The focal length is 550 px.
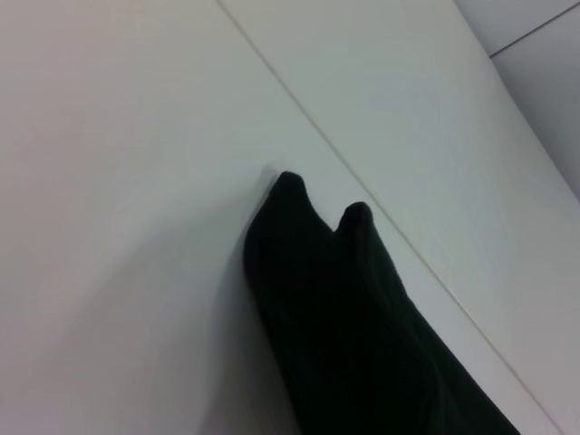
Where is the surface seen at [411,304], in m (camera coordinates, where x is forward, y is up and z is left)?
(0.319, -0.048, -0.074)

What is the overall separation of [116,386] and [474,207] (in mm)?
409

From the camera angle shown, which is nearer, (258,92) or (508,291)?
(258,92)

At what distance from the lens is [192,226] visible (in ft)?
0.728

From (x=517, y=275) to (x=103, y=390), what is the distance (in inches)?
17.36

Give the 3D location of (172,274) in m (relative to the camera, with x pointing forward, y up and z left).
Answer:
(0.204, -0.020, 0.041)

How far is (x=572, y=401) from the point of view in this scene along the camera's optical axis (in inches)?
19.04

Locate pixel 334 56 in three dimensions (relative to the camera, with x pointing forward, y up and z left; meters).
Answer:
(0.406, 0.121, -0.037)

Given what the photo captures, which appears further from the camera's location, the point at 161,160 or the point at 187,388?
the point at 161,160

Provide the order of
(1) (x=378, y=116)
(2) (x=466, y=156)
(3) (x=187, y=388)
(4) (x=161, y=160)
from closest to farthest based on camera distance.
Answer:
(3) (x=187, y=388) → (4) (x=161, y=160) → (1) (x=378, y=116) → (2) (x=466, y=156)

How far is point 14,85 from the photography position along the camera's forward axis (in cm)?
18.5

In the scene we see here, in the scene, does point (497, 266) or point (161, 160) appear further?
point (497, 266)

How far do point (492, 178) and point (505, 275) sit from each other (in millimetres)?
139

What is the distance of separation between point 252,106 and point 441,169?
0.243 metres

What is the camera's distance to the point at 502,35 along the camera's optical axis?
84.0cm

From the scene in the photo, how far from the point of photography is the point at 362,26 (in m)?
0.479

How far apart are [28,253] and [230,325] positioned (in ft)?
0.265

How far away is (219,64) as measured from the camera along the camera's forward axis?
0.286 metres

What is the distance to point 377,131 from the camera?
40.9 centimetres

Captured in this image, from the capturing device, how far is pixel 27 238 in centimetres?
16.7

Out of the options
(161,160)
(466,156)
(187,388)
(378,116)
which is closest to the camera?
(187,388)

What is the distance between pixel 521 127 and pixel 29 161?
0.772 m

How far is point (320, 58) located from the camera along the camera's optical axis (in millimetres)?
385
